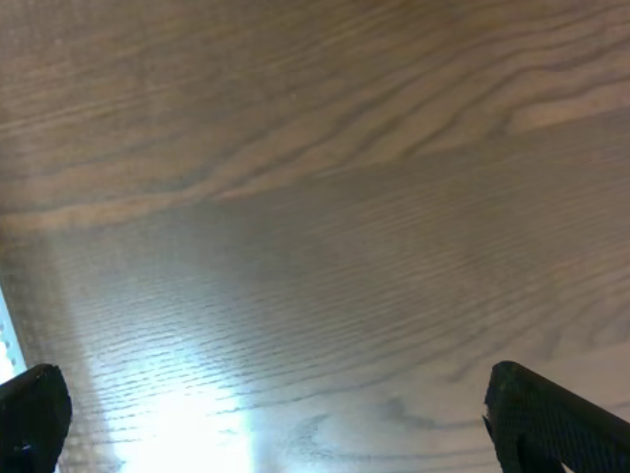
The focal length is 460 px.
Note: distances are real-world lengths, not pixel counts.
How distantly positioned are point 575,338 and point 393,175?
0.196 metres

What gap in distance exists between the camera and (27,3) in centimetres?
29.8

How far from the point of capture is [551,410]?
0.078 metres

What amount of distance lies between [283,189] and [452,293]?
0.499 feet

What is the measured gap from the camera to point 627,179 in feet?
1.214

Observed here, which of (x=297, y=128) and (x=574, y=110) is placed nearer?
(x=297, y=128)

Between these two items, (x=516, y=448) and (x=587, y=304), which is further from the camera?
(x=587, y=304)

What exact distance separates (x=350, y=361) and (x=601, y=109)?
0.267 meters

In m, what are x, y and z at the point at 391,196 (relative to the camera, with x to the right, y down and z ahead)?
(0.056, -0.030, 0.347)

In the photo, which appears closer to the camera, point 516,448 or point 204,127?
point 516,448

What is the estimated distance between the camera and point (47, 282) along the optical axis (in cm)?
32.1

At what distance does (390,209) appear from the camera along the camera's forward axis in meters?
0.348

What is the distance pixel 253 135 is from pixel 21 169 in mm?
171

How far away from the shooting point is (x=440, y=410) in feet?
1.220

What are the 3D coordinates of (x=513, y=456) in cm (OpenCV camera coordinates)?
(3.7, 4.1, 8.8)

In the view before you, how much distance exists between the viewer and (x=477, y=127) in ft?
1.149

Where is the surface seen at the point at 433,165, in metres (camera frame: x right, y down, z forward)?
(0.087, -0.053, 0.349)

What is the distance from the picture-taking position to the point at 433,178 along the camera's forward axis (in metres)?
0.350

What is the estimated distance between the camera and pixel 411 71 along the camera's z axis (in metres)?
0.339

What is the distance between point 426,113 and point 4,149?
30.8cm

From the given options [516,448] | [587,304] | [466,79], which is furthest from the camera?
[587,304]

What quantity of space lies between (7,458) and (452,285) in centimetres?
32.6

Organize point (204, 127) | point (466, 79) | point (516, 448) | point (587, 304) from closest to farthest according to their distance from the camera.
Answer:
point (516, 448) → point (204, 127) → point (466, 79) → point (587, 304)
